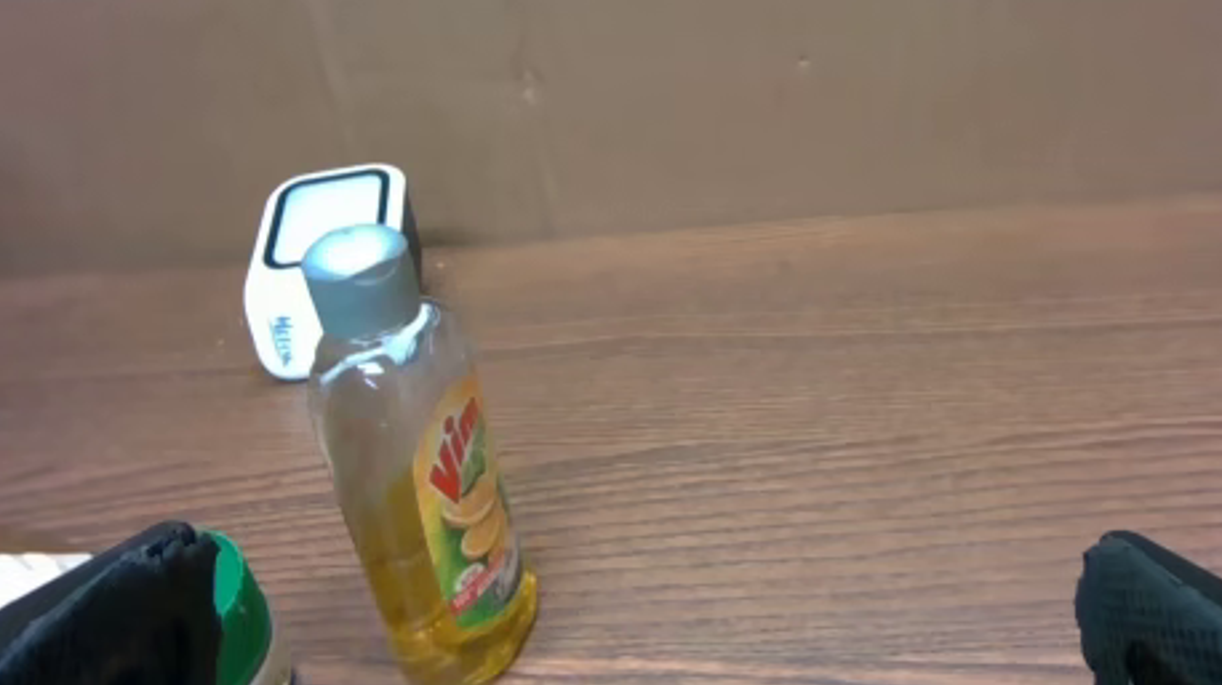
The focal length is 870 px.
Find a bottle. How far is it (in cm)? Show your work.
Pixel: (393, 387)
Endpoints: (335, 480), (487, 436)
Span in the image = √((487 - 335)² + (480 - 436)²) = 158 px
True span ≈ 4.8 cm
Distance from the camera = focal length × true span / span in the image = 870 × 4.8 / 158 = 26.4 cm
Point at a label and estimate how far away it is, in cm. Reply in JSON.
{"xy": [470, 542], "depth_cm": 28.5}
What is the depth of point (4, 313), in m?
0.66
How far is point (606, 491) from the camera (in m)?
0.39
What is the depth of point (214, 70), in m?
0.63
